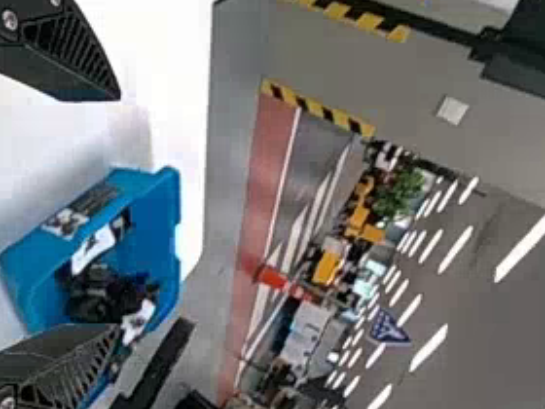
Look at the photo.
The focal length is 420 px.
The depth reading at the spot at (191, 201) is 0.77 meters.
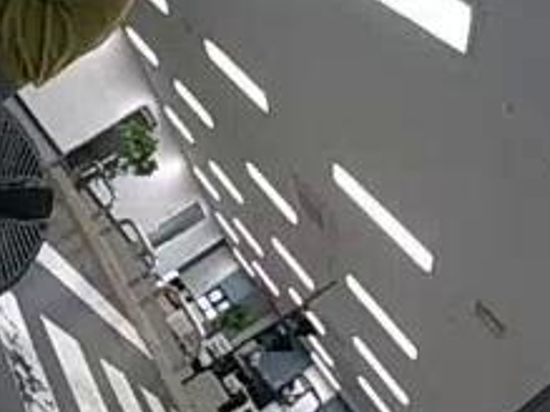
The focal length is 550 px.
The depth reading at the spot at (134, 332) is 6.76 meters.
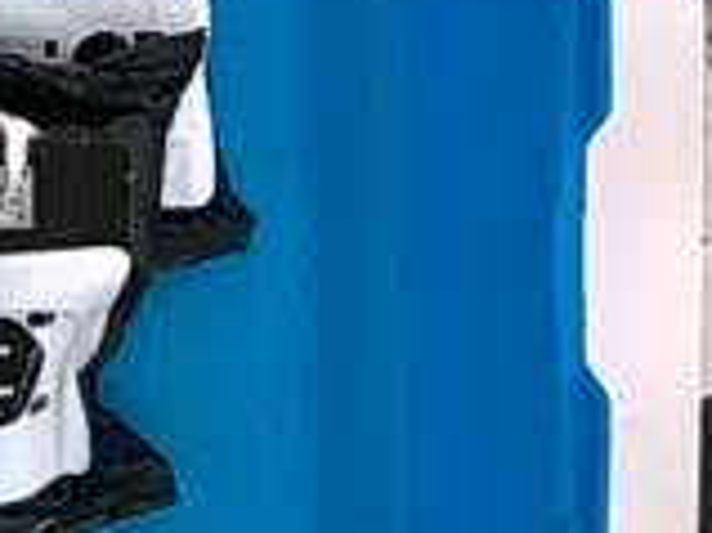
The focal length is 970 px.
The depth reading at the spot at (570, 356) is 0.30 meters.
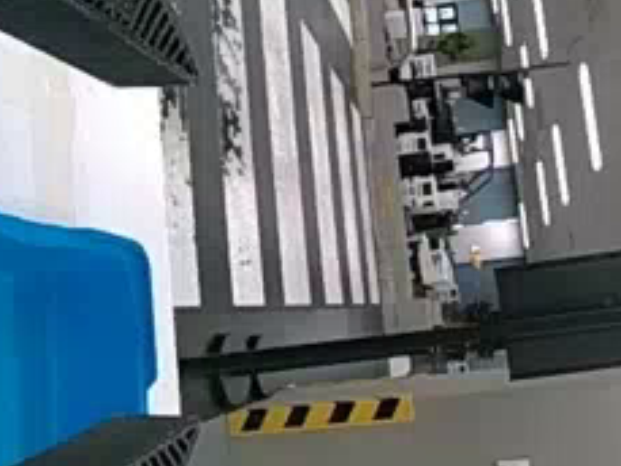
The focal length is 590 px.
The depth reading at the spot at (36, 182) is 0.53 meters.
